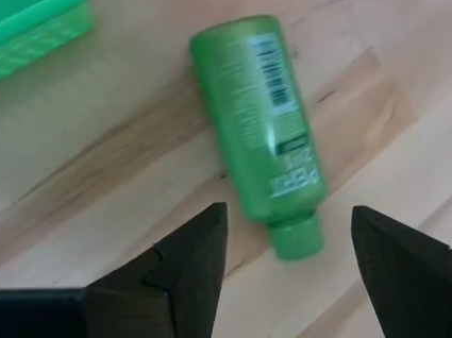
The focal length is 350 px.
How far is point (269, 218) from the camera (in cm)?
13.6
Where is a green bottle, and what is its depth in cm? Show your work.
Position in the image: (243, 64)
Edges: (230, 23), (301, 258)
Size in the image = sqrt((301 - 230)^2 + (258 - 23)^2) = 245 px
Real size: about 9.6 cm
Depth = focal length * real size / size in the image = 350 * 9.6 / 245 = 13.7 cm
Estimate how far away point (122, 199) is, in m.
0.135
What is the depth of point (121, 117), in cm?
13.2
